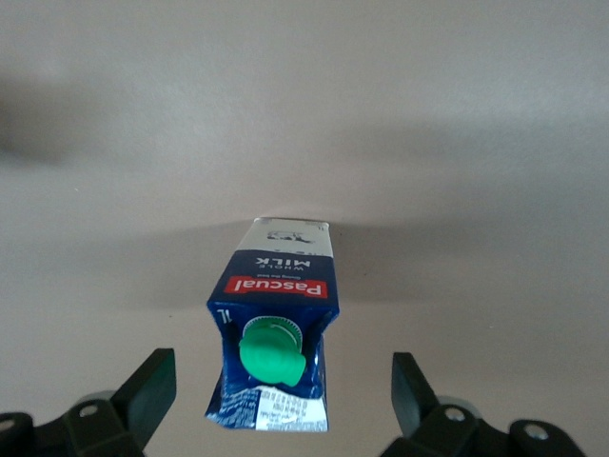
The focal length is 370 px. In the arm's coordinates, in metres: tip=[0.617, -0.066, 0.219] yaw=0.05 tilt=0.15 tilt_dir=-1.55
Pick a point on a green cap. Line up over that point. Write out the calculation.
Green cap: pixel (271, 343)
Spot straight below the gripper: (286, 352)
Offset right in the picture ~ -0.007 m
Offset up in the picture ~ 0.004 m
Picture right, in the arm's axes = (cos(yaw), sin(yaw)) = (cos(0.05), sin(0.05)) = (0.999, 0.050)
Picture up, in the arm's axes = (-sin(yaw), cos(yaw)) = (-0.050, 0.999)
Move = offset right * picture right + offset up * picture up = -0.007 * (0.999, 0.050) + 0.004 * (-0.050, 0.999) = (-0.007, 0.004) m
New position = tip + move = (0.617, -0.066) + (-0.007, 0.004) = (0.610, -0.062) m
Length of the move = sqrt((-0.007)**2 + 0.004**2) = 0.008 m
Lined up before moving (within 0.02 m)? 0.008 < 0.02, so yes
